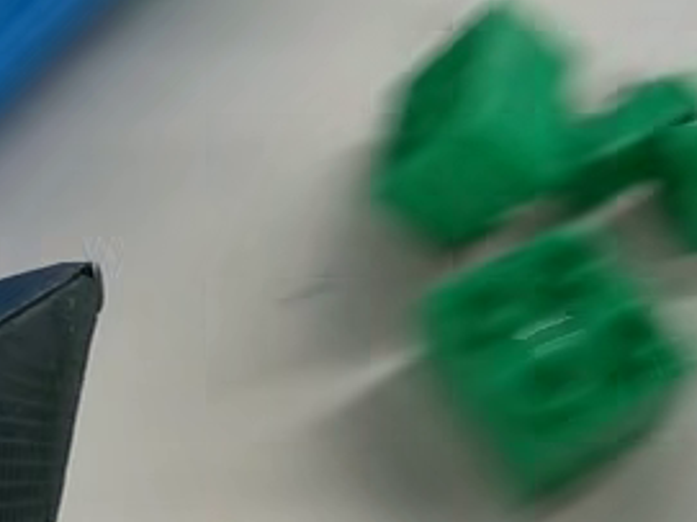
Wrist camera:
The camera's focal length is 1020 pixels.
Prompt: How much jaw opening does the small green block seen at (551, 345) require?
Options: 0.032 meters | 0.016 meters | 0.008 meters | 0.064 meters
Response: 0.032 meters

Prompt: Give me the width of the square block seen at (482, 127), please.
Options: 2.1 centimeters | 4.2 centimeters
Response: 4.2 centimeters

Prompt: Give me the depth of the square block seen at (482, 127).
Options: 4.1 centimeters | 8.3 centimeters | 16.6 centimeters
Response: 16.6 centimeters

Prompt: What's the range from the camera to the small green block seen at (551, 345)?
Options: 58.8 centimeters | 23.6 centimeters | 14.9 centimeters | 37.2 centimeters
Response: 14.9 centimeters

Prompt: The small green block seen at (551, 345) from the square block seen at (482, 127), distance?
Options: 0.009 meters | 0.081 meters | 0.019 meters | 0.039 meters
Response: 0.039 meters

